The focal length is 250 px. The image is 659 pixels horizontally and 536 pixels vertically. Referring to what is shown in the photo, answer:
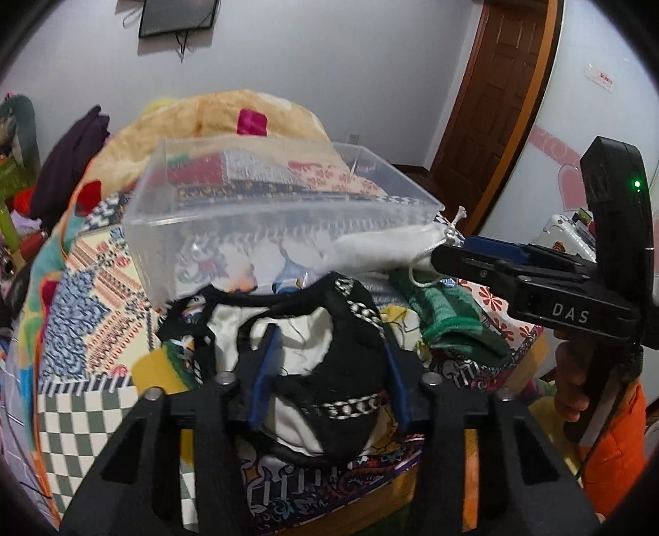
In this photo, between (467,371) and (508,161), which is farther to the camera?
(508,161)

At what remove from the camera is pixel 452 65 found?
143.3 centimetres

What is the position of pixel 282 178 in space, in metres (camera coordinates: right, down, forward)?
(-0.059, -0.110, 0.302)

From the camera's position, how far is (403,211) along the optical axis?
0.199 metres

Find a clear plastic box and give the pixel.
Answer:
(262,214)

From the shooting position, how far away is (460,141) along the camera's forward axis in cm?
174.8

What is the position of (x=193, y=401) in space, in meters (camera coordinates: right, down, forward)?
(-0.045, 0.044, 0.066)

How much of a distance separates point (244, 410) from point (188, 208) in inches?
9.81

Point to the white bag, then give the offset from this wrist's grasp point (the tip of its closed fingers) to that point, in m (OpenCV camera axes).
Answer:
[382,251], offset (0.035, -0.044, 0.034)

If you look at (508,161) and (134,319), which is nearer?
(134,319)

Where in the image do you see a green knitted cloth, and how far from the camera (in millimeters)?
(448, 318), 125 millimeters

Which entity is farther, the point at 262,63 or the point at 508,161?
the point at 262,63

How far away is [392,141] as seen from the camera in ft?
6.009

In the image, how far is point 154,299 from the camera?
14.8 centimetres

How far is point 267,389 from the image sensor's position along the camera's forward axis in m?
0.083

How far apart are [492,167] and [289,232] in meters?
2.009

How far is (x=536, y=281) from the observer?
0.085m

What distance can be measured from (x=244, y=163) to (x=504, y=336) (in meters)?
0.348

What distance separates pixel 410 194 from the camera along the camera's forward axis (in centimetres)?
25.1

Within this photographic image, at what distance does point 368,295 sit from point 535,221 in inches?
48.50
